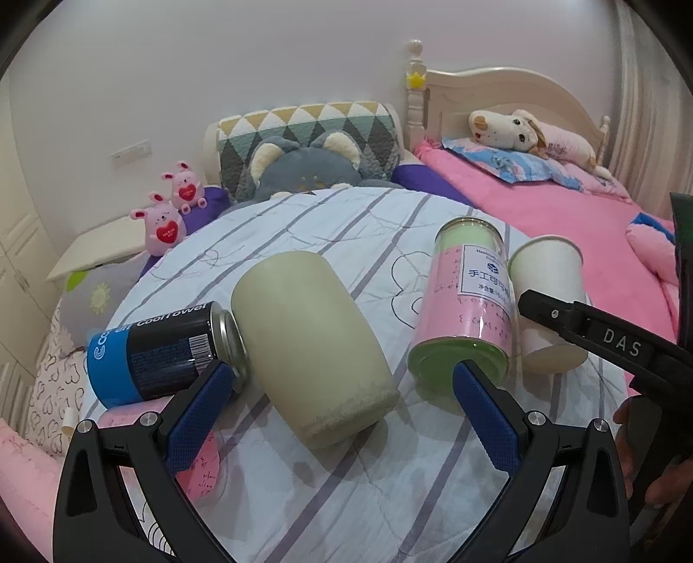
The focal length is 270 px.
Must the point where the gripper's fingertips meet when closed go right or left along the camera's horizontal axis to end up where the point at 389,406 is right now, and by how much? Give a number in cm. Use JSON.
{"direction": "right", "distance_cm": 2.5}

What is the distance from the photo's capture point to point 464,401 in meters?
0.094

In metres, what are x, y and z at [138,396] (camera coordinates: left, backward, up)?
(0.125, -0.119, -0.069)

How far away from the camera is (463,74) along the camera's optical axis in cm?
80.7

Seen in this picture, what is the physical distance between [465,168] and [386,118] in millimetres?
354

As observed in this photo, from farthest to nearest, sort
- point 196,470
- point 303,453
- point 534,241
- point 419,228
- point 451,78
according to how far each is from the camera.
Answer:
point 451,78
point 419,228
point 534,241
point 303,453
point 196,470

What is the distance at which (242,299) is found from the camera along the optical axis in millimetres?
151

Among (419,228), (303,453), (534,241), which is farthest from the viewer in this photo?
(419,228)

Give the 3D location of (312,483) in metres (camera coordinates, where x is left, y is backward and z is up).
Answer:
(0.017, -0.124, -0.116)

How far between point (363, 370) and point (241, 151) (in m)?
0.924

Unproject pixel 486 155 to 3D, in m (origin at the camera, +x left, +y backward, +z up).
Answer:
(-0.555, -0.821, 0.492)

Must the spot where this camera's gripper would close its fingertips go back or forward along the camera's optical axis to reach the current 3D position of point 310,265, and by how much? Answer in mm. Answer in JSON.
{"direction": "forward", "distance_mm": 30}

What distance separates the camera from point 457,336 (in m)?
0.129

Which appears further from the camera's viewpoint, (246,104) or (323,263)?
(246,104)

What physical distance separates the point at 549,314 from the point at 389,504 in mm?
144

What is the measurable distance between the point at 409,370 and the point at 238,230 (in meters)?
0.265

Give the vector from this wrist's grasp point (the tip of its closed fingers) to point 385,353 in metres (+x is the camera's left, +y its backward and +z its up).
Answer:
(-0.033, -0.060, -0.016)

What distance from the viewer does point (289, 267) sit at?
0.155 meters

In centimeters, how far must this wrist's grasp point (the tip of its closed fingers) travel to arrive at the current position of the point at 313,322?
2.1

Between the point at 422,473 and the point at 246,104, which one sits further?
the point at 246,104

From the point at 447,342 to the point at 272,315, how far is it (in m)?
0.095

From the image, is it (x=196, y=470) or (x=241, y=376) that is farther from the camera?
(x=241, y=376)

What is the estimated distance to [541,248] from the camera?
15.7 centimetres

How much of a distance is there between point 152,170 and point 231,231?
1.033m

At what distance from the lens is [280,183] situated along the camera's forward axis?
756mm

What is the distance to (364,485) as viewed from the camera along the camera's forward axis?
12.2 cm

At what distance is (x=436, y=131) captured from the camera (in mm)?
1006
